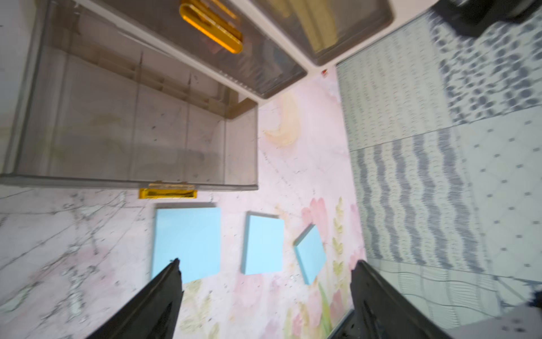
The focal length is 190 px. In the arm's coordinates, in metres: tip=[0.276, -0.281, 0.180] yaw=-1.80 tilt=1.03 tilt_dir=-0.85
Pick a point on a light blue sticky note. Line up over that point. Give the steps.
Light blue sticky note: at (187, 230)
Spot straight below the gripper: (164, 249)
Gap right in the picture ≈ 0.022 m
Gap up in the picture ≈ 0.019 m
Picture right, in the arm's axes = (cos(yaw), sin(yaw)) = (cos(-1.80), sin(-1.80)) = (-0.227, -0.974)
Picture up, in the arm's axes = (-sin(yaw), cos(yaw)) = (0.974, -0.227)
Move = gap right × picture right + gap up × picture up = 0.022 × (-0.227, -0.974) + 0.019 × (0.974, -0.227) = (0.014, -0.026) m
Goal = tip + move = (0.276, -0.281) + (0.014, -0.026) = (0.290, -0.307) m
Length of the move = √(0.014² + (-0.026)²) = 0.030 m
Lined up to begin with (within 0.02 m)? 0.030 ≥ 0.02, so no
